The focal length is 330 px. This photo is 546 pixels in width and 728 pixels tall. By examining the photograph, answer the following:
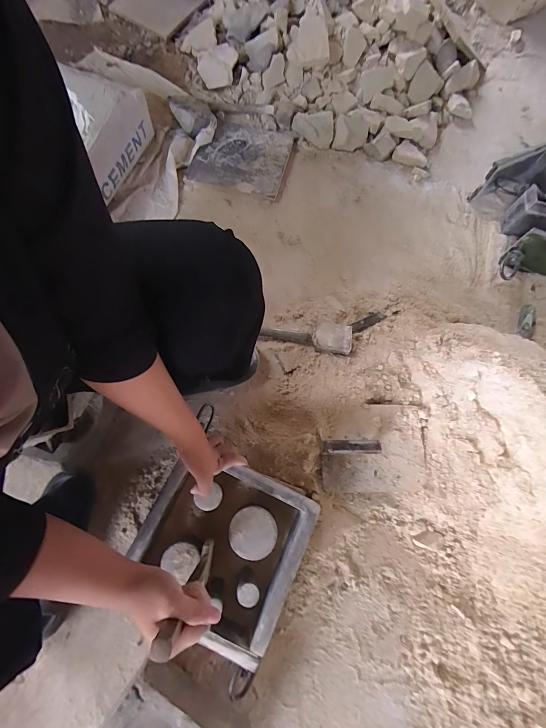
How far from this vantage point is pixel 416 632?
0.595 m

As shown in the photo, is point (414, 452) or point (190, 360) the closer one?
point (190, 360)

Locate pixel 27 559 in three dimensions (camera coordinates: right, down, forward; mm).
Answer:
(-248, 197, 337)

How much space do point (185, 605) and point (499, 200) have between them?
115.0 centimetres

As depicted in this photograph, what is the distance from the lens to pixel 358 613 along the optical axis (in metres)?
0.597

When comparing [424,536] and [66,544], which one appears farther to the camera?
[424,536]

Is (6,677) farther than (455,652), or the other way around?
(455,652)

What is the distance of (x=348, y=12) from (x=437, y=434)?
3.883ft

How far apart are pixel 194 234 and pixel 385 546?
2.092ft

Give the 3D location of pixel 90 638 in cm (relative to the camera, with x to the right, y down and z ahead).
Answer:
(-30.8, 46.4, 56.4)

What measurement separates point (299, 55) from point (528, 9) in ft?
3.155

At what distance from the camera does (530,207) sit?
31.86 inches

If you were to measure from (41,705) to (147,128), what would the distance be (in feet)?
3.836

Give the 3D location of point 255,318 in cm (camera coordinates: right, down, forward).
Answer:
(-2.2, -5.7, 41.9)

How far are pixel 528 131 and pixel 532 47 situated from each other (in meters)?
0.462

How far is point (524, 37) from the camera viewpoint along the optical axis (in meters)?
1.166

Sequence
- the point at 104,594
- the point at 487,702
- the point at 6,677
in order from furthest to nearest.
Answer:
the point at 487,702, the point at 6,677, the point at 104,594

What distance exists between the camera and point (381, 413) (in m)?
0.675

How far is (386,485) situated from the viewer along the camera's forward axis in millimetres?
645

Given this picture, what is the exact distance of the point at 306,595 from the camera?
589 millimetres

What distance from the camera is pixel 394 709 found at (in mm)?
557

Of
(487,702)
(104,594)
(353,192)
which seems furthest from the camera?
(353,192)

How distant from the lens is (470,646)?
572 millimetres
